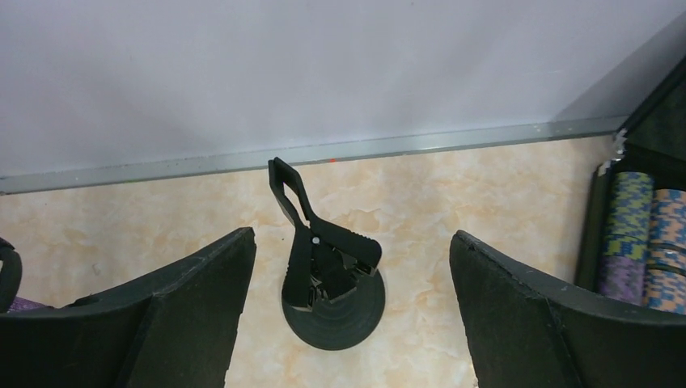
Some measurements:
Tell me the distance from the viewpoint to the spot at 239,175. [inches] roughly 16.8 in
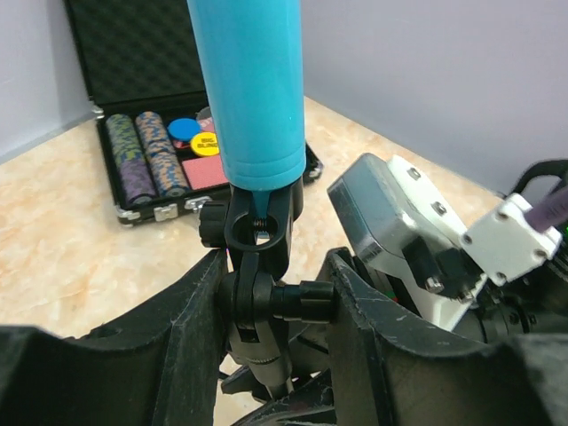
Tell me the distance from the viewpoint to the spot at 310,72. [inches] roughly 31.3 in
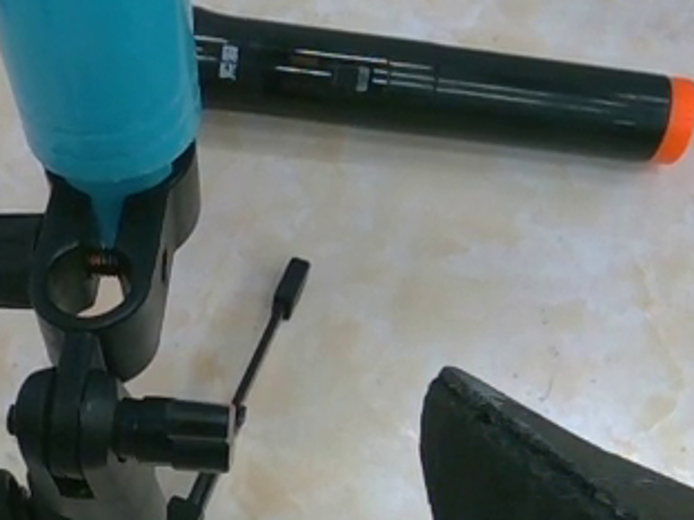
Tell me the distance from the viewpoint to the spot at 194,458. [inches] roughly 5.9 in
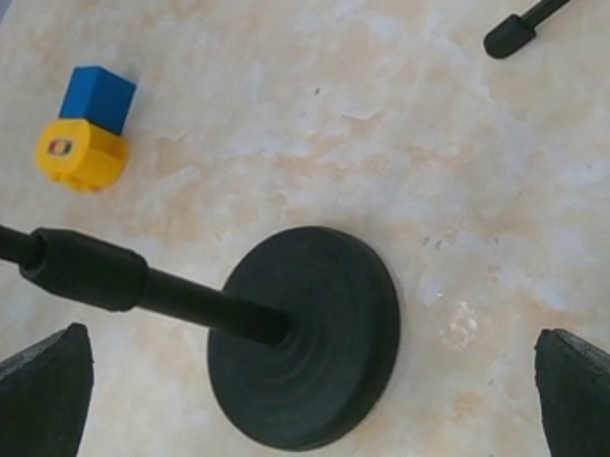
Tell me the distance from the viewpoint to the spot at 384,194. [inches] roughly 14.4 in
